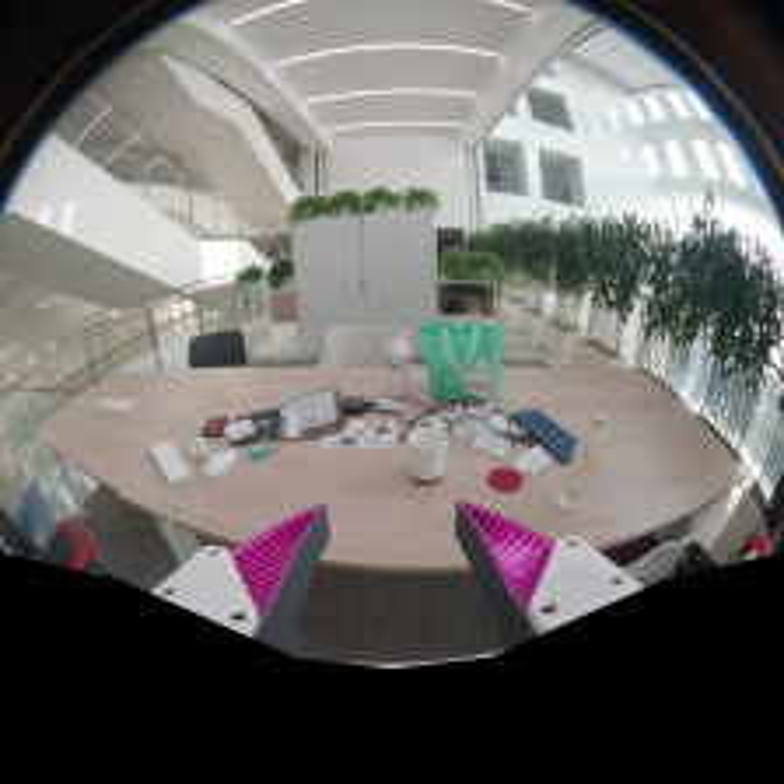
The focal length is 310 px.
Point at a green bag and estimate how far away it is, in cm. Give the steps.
Location: (460, 355)
Opposite edges: (425, 362), (498, 362)
Apparent size = 498 − 425 = 73 px
True size ≈ 24.8 cm
Depth = focal length × true size ÷ apparent size = 310 × 24.8 ÷ 73 = 105.3 cm
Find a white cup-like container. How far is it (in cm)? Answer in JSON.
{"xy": [428, 449], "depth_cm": 63.4}
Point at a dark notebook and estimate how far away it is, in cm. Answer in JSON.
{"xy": [547, 435], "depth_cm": 80.3}
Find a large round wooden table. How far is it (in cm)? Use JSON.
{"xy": [351, 509], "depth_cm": 60.9}
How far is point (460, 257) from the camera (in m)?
3.16
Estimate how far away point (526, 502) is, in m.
0.59
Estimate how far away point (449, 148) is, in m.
5.78
